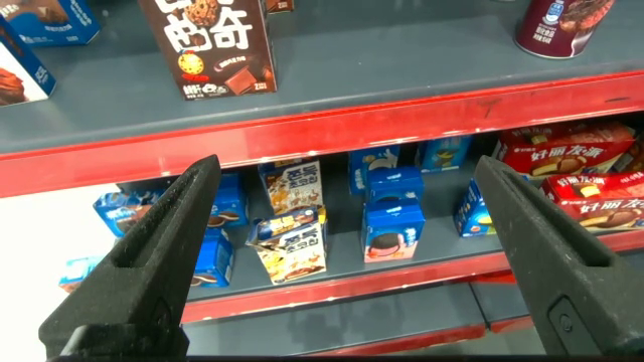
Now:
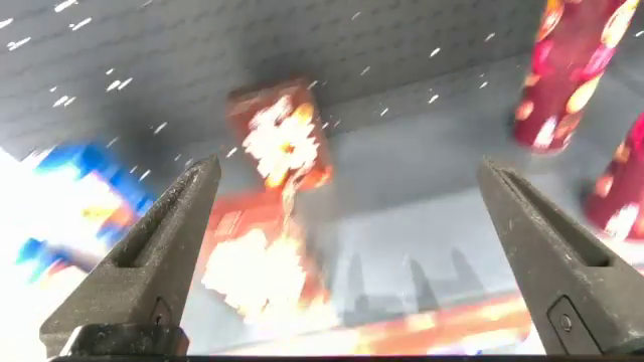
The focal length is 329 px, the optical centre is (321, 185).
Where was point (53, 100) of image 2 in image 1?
out of view
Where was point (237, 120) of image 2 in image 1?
out of view
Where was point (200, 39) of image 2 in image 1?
out of view
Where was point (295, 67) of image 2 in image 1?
out of view
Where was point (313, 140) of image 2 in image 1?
out of view
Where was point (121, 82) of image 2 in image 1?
out of view
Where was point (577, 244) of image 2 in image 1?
on the gripper
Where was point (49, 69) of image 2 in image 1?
out of view
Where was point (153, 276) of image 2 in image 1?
on the gripper
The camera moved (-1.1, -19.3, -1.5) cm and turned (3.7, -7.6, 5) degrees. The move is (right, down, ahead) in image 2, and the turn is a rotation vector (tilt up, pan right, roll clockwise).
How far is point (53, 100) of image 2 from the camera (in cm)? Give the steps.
Match in image 1: out of view, so can't triangulate
Estimated depth ≈ 43.5 cm
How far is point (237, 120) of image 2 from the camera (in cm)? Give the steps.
Match in image 1: out of view, so can't triangulate
Estimated depth ≈ 35.5 cm
